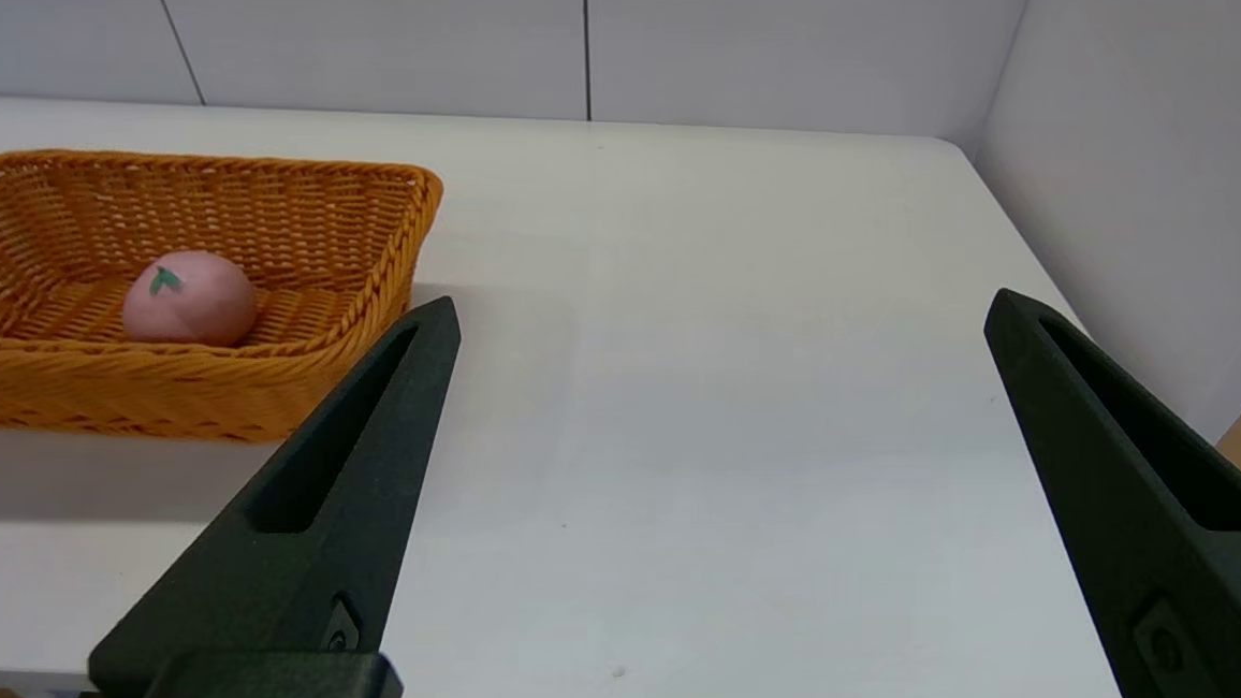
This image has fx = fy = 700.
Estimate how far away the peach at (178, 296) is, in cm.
37.2
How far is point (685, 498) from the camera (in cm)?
34.4
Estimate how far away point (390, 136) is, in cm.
61.8
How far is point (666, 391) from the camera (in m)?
0.398
